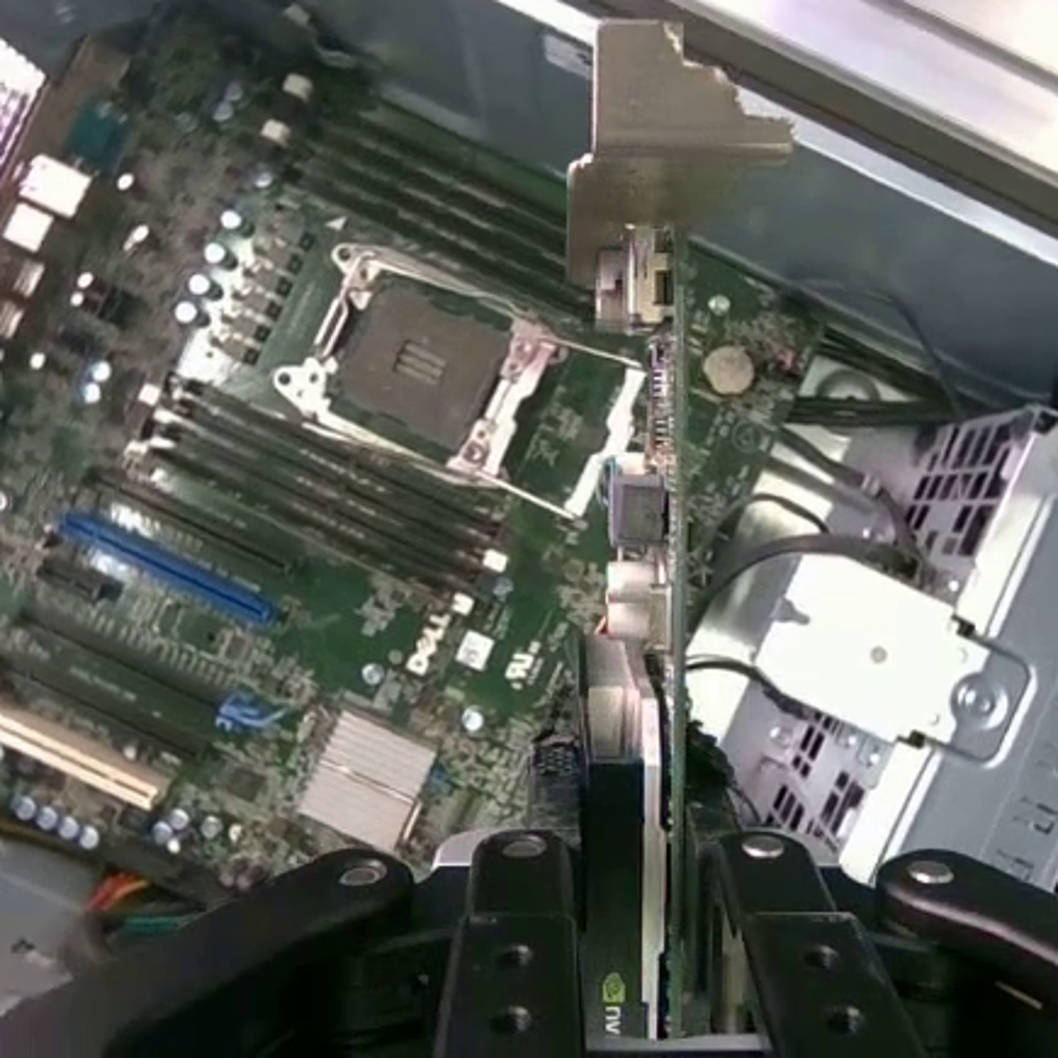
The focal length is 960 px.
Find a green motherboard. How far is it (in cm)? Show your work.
Location: (302, 601)
Edges: (181, 855), (412, 114)
Size in the image = sqrt((412 - 181)**2 + (855 - 114)**2) = 776 px
Real size ~ 31.1 cm
Distance from the camera = focal length * real size / size in the image = 960 * 31.1 / 776 = 38.5 cm
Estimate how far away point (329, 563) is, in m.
0.384
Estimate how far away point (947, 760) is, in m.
0.309
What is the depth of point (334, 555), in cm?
38.3
